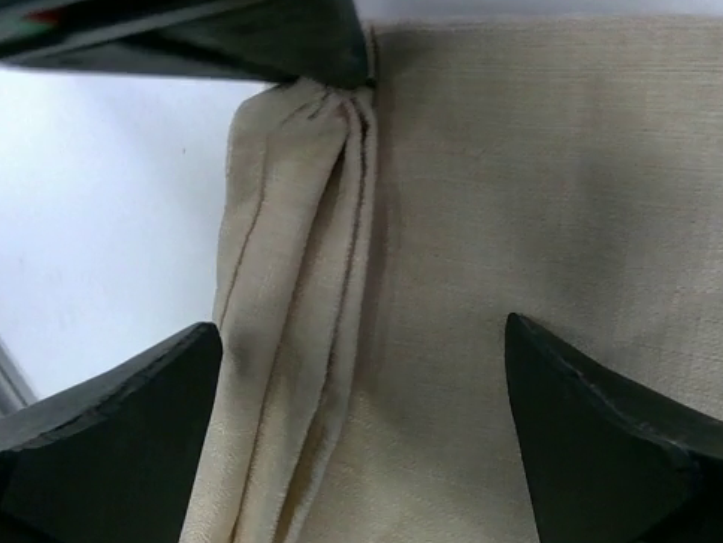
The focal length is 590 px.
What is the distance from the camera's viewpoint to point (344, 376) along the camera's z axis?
16.4 centimetres

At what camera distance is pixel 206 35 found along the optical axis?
7.8 cm

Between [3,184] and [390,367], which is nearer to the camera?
[390,367]

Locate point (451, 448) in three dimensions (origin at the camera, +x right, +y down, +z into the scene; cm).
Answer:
(2.4, 4.7, 15.9)

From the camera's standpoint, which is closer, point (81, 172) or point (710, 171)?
point (710, 171)

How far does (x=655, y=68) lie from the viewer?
0.126 metres

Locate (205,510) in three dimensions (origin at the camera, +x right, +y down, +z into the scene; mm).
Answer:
(-45, 69, 174)

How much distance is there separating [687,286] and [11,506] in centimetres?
13.1

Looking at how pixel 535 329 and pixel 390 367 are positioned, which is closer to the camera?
pixel 535 329

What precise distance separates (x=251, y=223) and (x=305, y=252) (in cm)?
1.7

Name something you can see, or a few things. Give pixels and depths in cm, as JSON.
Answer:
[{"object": "napkin", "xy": [617, 163], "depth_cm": 13.2}]

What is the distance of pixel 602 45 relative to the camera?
5.10 inches

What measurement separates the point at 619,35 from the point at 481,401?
0.094 meters

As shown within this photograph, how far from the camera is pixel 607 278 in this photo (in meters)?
0.136

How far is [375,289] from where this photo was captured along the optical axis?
0.164m

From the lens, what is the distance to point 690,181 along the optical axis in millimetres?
126

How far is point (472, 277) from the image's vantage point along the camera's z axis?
5.95 inches

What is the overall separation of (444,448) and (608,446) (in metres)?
0.080
